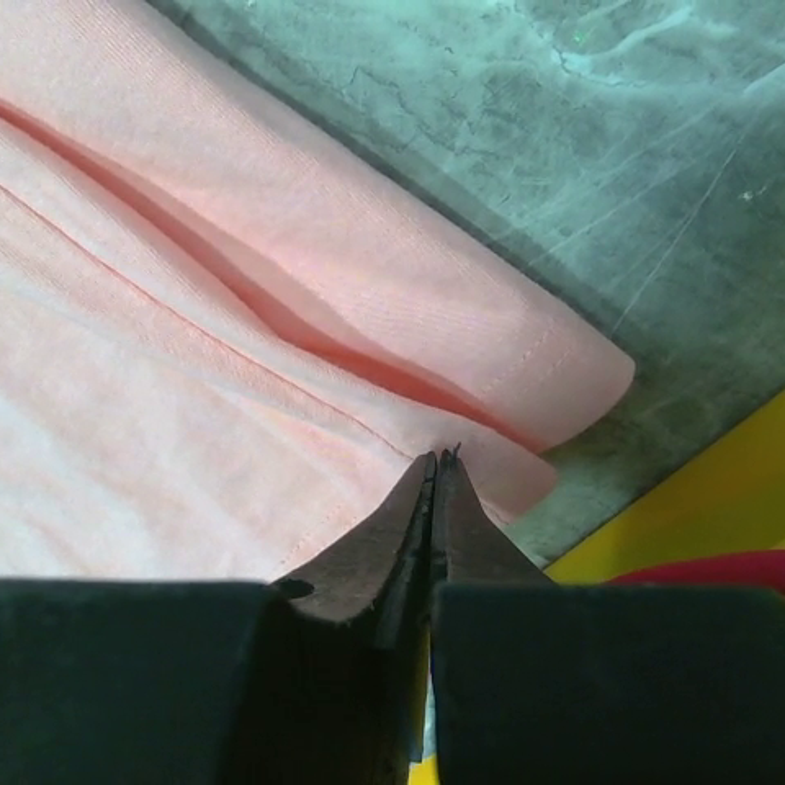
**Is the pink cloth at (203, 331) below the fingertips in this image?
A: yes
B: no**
B

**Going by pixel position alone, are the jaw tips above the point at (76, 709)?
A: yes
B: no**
A

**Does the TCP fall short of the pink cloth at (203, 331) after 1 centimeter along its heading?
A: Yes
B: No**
A

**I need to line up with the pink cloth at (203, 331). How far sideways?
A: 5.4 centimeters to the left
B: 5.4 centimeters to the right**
A

